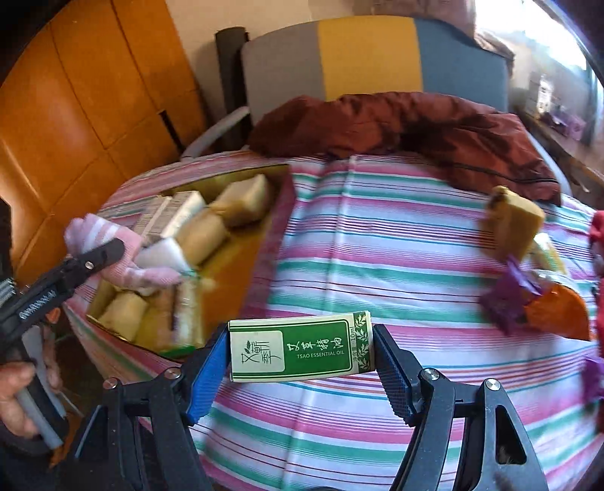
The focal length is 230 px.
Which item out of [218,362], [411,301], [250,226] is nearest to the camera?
[218,362]

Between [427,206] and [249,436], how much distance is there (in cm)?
34.5

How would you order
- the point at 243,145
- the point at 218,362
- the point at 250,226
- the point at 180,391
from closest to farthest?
the point at 180,391
the point at 218,362
the point at 250,226
the point at 243,145

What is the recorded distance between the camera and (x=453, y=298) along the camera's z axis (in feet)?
0.67

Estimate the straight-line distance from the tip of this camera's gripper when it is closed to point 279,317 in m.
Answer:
0.10

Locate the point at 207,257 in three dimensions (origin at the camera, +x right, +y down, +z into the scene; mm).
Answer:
(-126, -10, 294)

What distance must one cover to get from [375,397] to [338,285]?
118 mm

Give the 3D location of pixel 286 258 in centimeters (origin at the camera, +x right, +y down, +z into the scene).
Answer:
(-1.8, -0.8, 27.4)

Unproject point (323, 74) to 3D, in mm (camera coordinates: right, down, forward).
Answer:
(86, -741, 681)

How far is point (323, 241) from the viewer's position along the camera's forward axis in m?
0.27

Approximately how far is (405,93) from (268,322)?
421 mm

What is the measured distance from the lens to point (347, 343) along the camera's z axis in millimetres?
106

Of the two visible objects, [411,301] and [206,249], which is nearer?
[411,301]

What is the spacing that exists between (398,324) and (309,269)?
0.11m

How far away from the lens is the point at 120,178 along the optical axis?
79.7 centimetres

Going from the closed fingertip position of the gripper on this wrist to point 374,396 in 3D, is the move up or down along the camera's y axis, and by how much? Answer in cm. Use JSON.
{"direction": "down", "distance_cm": 7.4}

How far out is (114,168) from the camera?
2.466 ft

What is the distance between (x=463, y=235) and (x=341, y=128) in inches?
9.66

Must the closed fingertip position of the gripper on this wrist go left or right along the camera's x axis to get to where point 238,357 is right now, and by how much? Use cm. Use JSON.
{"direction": "left", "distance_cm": 3.1}

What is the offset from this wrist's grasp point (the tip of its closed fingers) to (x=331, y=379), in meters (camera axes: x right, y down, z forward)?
(0.025, 0.061, 0.053)

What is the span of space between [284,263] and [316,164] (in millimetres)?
224

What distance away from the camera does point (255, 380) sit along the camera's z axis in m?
0.10

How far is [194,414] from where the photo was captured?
64mm

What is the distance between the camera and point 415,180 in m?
0.32

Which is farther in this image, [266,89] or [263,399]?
[266,89]

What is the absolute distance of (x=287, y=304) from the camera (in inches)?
9.25

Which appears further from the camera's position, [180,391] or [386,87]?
[386,87]
